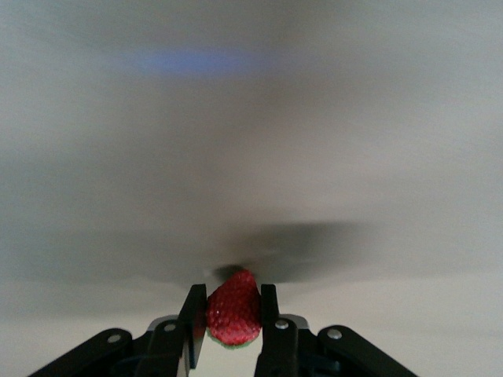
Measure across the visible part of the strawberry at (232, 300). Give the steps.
Physical size ~ 3.3 cm
Endpoints: (231, 276), (235, 347)
Size in the image = sqrt((235 - 231)**2 + (347 - 276)**2) = 71 px
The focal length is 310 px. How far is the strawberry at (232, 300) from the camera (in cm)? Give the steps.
Distance from the camera = focal length * physical size / size in the image = 310 * 3.3 / 71 = 14.4 cm
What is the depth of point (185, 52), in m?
0.098
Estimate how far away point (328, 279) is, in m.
0.162
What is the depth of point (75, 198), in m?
0.139
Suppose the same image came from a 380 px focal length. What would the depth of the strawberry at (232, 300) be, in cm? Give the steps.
Distance from the camera = focal length * physical size / size in the image = 380 * 3.3 / 71 = 17.7 cm
